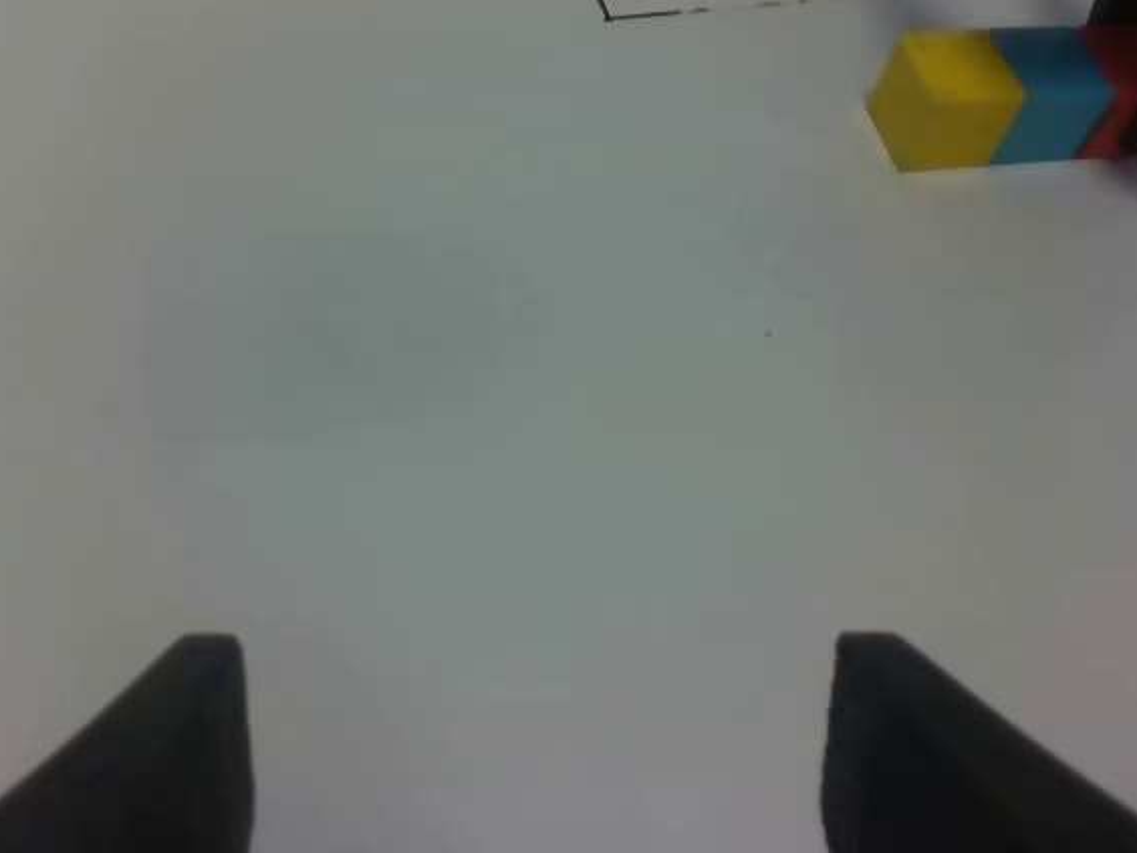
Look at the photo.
### Splitting the picture with one vertical line so the yellow block at (946,101) and the red block at (1121,47) land on different sides, which side gets the red block at (1121,47): left or right?
A. right
B. left
A

### For the yellow block at (946,101) to have a smaller x coordinate than the red block at (1121,47), which way must the x-axis increase across the image: right or left?
A. right
B. left
A

### Which way, right or left, should the cyan-blue block at (1067,91) be pushed, as seen from the camera, to bring it to the middle of the picture?
A. left
B. right
A

### If you kept only the pixel columns with index below width / 2, would the cyan-blue block at (1067,91) still be visible?
A. no
B. yes
A

